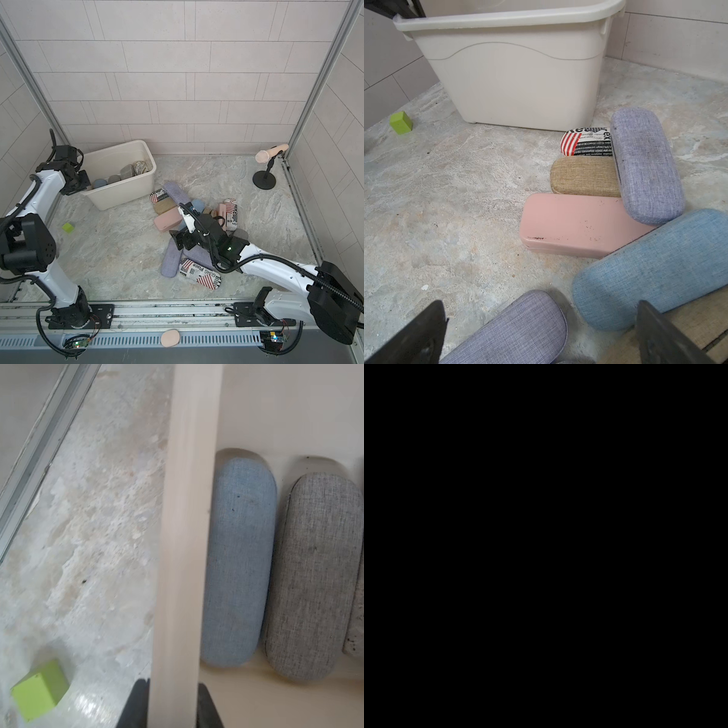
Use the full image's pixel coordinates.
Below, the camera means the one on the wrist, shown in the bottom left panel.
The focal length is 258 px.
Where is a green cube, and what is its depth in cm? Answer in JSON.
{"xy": [39, 691], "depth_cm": 21.5}
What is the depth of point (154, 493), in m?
0.244
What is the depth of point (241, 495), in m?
0.158
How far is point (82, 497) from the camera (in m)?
0.247
